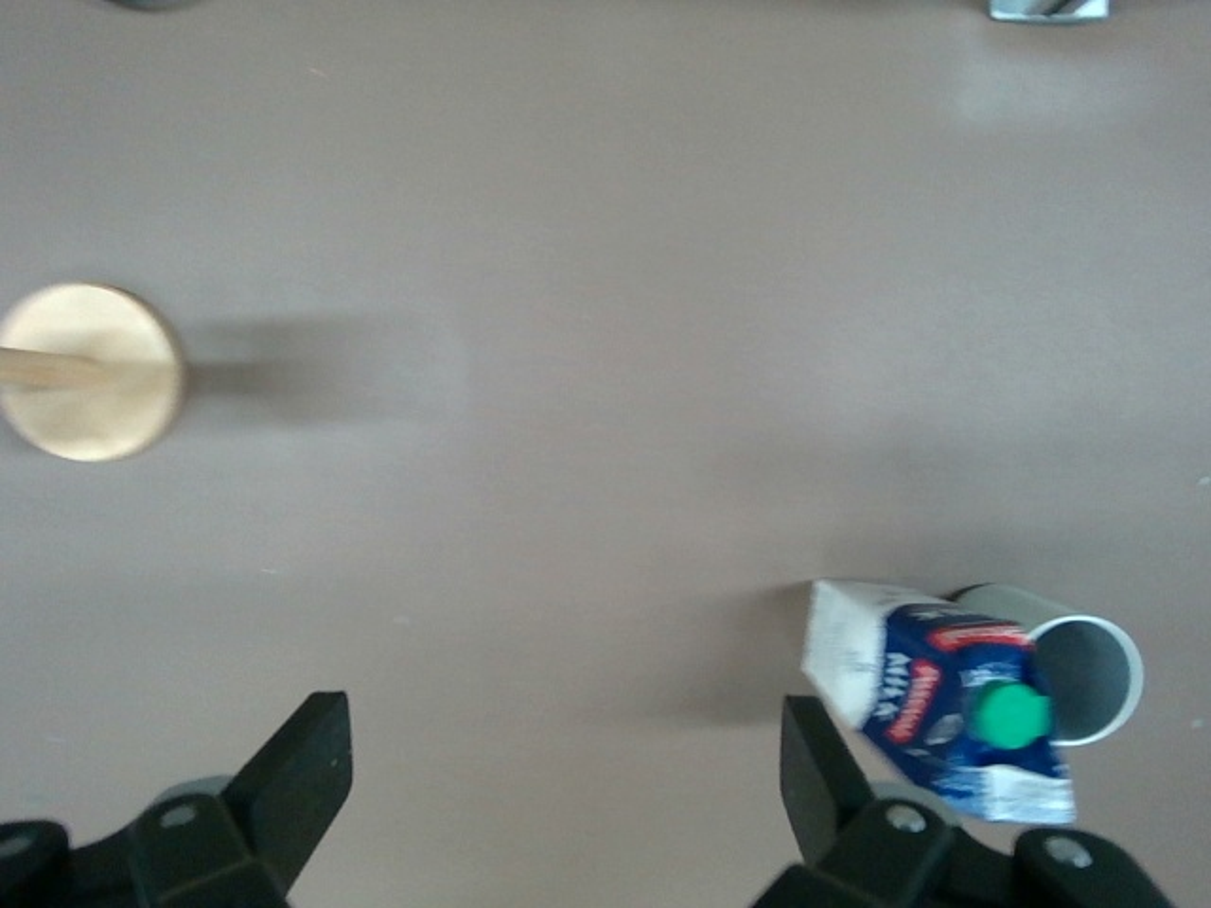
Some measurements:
**What's the round green cap's width?**
0.037 metres

**Which is nearest the camera out of the cup and the round green cap?**
The round green cap

